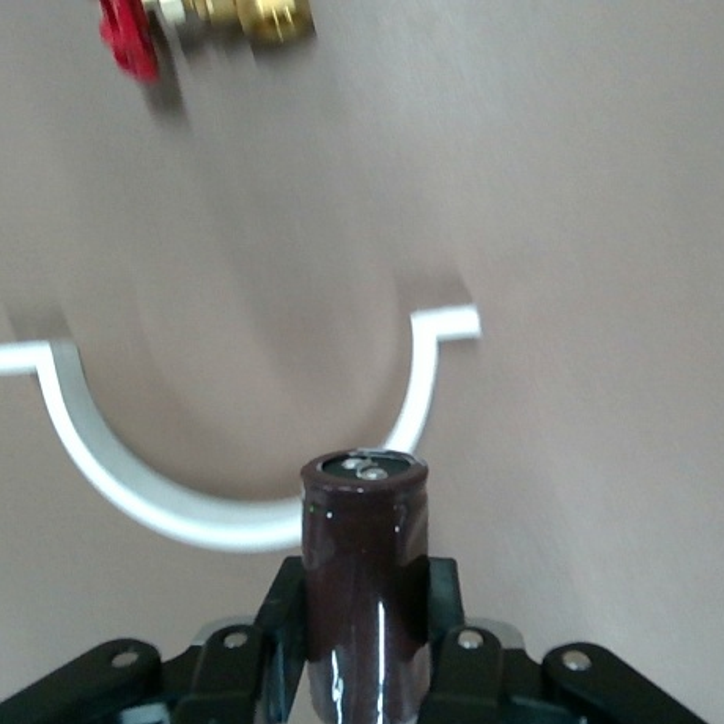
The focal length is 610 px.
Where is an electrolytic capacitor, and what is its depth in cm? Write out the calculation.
Location: (362, 587)
Opposite edges: (305, 593), (429, 591)
Apparent span = √((429 - 305)² + (593 - 591)²) = 124 px
True span ≈ 2.9 cm
Depth = focal length · true span / apparent span = 610 · 2.9 / 124 = 14.3 cm
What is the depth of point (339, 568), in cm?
13.5
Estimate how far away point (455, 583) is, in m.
0.148
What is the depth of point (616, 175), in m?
0.245
